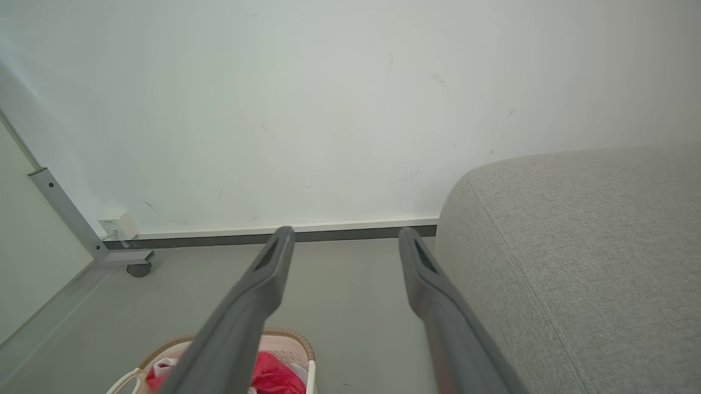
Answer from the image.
distance from camera to the surface at (x=598, y=192)? Answer in inches. A rough figure will do.
Answer:
11 inches
With the surface at (x=495, y=329) as zero, what's the depth of the surface at (x=579, y=141)? Answer in inches. A rough figure will do.
Answer:
14 inches
how much further back is the surface at (x=285, y=70) compared to the surface at (x=546, y=211)
Answer in inches. A rough figure will do.
Answer:
12 inches
please estimate depth for the surface at (x=551, y=66)
Answer in inches. A rough figure will do.
Answer:
21 inches
